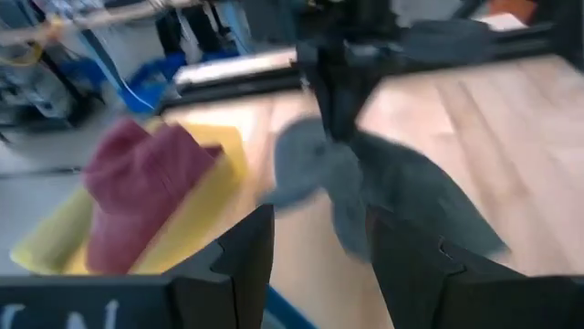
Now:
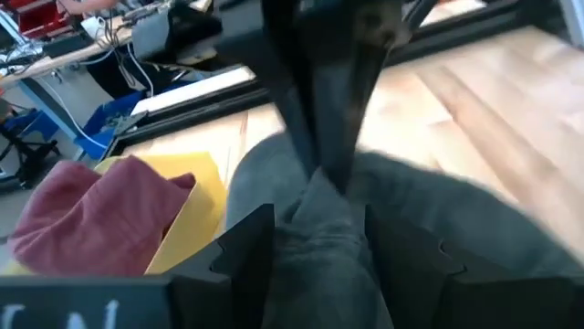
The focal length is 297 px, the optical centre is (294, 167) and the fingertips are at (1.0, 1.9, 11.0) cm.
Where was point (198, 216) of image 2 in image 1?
[221, 181]
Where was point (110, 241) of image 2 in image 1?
[154, 188]
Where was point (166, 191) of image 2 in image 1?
[199, 156]
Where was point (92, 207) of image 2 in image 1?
[143, 160]
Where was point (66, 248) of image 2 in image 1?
[121, 187]
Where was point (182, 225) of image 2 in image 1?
[209, 186]
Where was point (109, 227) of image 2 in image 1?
[154, 177]
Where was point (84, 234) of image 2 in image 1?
[135, 179]
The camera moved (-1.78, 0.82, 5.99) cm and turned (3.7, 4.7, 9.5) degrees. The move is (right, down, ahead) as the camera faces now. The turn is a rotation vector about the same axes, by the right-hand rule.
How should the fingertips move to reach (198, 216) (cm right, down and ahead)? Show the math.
Same point in image 1: (221, 181)
Lens distortion: small
Corrected for the turn = (221, 181) rotated by (-3.7, -4.7, -9.5) degrees = (199, 215)
Parallax in x = 199 - 198 = 1 px, too small to triangulate
Depth by eye ≈ 31.7 cm
Right of the camera = (x - centre x) × depth / focal length = (198 - 294) × 31.7 / 297 = -10.2 cm
Down from the camera = (y - centre y) × depth / focal length = (216 - 167) × 31.7 / 297 = 5.2 cm
Offset = (right, down, depth) - fingertips = (-10.2, 5.2, 31.7) - (1.0, 1.9, 11.0) = (-11.2, 3.3, 20.7) cm
Between the fingers? no
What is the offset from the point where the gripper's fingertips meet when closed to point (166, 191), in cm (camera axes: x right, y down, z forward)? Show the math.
Same point in image 1: (199, 156)
Lens distortion: small
Corrected for the turn = (199, 156) rotated by (-3.7, -4.7, -9.5) degrees = (172, 193)
Parallax in x = 172 - 166 = 6 px, too small to triangulate
Depth by eye ≈ 28.7 cm
Right of the camera = (x - centre x) × depth / focal length = (166 - 294) × 28.7 / 297 = -12.4 cm
Down from the camera = (y - centre y) × depth / focal length = (191 - 167) × 28.7 / 297 = 2.3 cm
Offset = (right, down, depth) - fingertips = (-12.4, 2.3, 28.7) - (1.0, 1.9, 11.0) = (-13.4, 0.4, 17.7) cm
Between the fingers? no
